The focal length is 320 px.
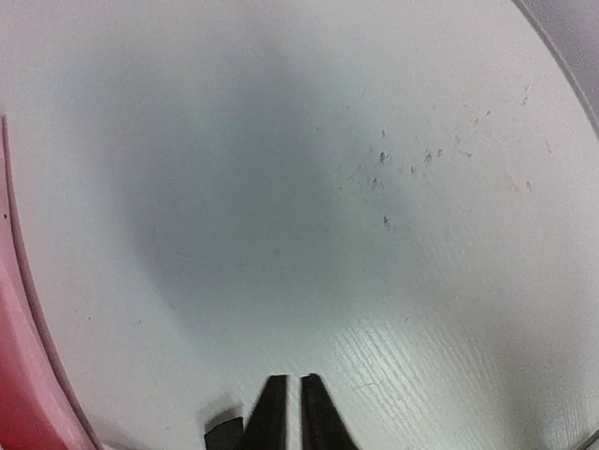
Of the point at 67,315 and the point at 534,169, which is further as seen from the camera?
the point at 67,315

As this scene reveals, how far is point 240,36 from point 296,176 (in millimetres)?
93

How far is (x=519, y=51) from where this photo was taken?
0.154m

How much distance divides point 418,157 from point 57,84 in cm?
25.1

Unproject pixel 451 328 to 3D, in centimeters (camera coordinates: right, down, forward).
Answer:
(9.1, 5.9, 16.3)

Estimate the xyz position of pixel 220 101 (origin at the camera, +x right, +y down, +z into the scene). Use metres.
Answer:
(-0.041, -0.070, 0.170)

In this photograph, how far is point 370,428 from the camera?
68 mm

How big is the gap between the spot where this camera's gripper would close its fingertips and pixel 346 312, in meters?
0.078

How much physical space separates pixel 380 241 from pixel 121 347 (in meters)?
0.172

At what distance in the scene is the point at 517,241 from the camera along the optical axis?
0.519 feet

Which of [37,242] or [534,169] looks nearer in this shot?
[534,169]

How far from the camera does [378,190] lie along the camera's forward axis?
0.164 metres

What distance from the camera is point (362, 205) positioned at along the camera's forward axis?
0.542ft

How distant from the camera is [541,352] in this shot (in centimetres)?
15.8

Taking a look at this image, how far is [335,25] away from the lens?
16.3cm

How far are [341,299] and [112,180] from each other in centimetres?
15.2

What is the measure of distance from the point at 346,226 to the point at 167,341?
0.125 meters

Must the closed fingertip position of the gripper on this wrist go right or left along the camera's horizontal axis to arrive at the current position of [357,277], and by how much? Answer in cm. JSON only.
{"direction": "right", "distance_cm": 3.2}

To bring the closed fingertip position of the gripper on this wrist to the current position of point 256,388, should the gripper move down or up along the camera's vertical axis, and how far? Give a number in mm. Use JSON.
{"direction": "down", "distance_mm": 44}

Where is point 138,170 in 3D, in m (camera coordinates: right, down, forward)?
(-0.091, -0.033, 0.174)

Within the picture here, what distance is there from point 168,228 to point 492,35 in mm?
235

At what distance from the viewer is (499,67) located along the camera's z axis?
0.511 feet

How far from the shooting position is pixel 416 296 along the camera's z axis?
0.164 meters

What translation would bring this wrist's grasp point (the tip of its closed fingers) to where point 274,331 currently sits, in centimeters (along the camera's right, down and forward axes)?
(-1.2, 0.7, 7.6)
